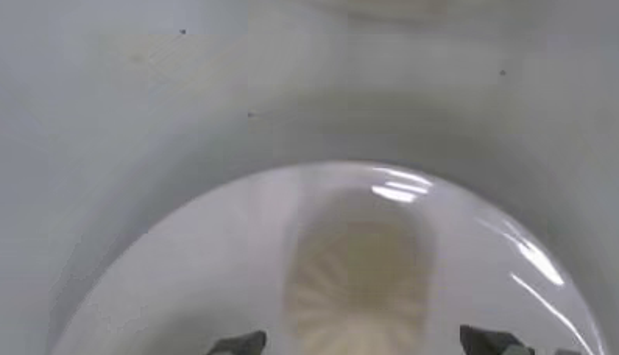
How much distance separates the camera from the surface at (574, 295)? Round it.
Answer: ~11 inches
Depth check: which is nearer the camera, the surface at (64, 333) or the surface at (611, 253)?
Answer: the surface at (64, 333)
Give the depth of the surface at (417, 237) relative to the camera. Round it.
Answer: ~11 inches
is the camera less than 20 inches away from the surface at (417, 323)
Return a boolean.
Answer: true
does the surface at (45, 344) exceed 5 inches in distance from the camera
Return a boolean.
Answer: true
So how far is the surface at (172, 184) from the surface at (417, 237)? Round it.
Answer: ~6 inches
